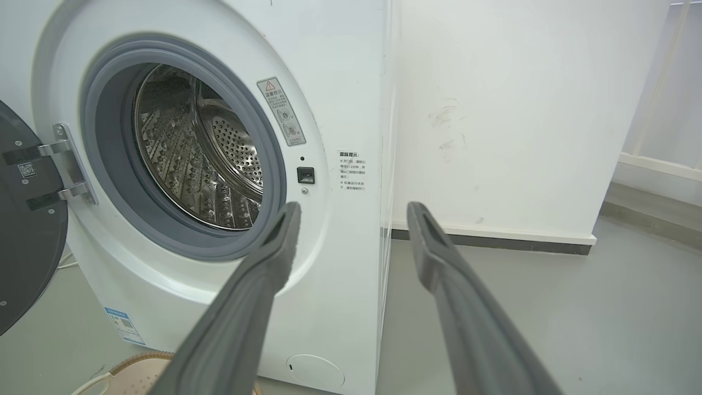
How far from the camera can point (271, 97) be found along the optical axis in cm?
32.0

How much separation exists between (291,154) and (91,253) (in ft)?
1.577

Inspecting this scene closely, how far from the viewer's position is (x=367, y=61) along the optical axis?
26.5cm

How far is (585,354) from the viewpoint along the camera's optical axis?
595mm

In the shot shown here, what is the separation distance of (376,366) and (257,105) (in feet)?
1.600

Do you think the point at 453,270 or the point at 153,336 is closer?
the point at 453,270

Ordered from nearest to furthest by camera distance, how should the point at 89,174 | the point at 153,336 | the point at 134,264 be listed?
the point at 89,174 < the point at 134,264 < the point at 153,336

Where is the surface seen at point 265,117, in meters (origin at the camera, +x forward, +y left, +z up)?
(0.334, 0.105, 0.098)

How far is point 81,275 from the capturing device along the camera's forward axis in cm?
90.7

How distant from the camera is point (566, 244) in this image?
35.49 inches

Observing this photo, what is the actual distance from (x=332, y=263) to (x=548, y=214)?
84.9 cm

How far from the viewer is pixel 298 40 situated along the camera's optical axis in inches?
10.61

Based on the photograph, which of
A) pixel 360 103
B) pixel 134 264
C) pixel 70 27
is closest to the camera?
pixel 360 103

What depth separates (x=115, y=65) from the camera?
0.344 meters

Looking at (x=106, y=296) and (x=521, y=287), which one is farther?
(x=521, y=287)

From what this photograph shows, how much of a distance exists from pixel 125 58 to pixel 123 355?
2.263 ft

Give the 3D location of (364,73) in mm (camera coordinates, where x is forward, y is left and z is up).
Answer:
(270, -15, 123)

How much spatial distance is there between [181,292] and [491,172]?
0.901m

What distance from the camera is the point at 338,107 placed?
0.949 feet

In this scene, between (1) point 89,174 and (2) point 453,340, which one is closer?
(2) point 453,340

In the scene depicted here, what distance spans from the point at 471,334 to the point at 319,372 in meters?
0.545

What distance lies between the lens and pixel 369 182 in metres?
0.319

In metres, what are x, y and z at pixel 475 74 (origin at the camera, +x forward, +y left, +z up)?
(0.775, -0.369, 0.354)
